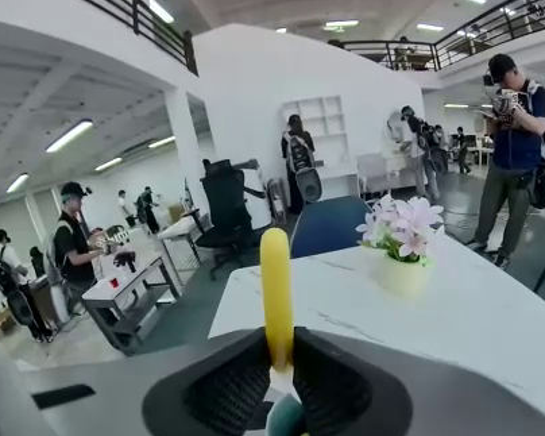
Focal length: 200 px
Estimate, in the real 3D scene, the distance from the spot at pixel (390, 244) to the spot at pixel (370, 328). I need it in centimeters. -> About 16 centimeters
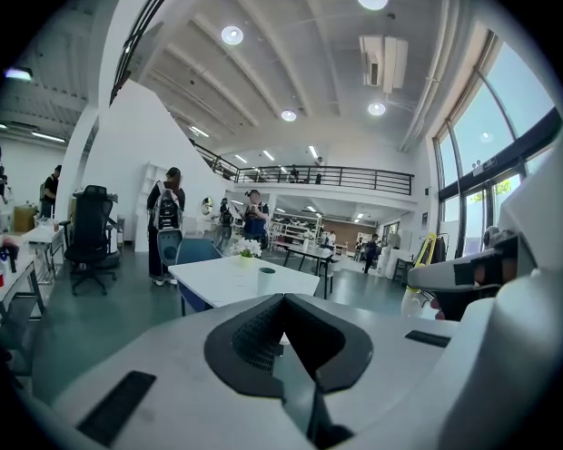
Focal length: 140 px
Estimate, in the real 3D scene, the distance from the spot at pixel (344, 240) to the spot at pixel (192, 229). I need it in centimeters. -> About 590 centimeters
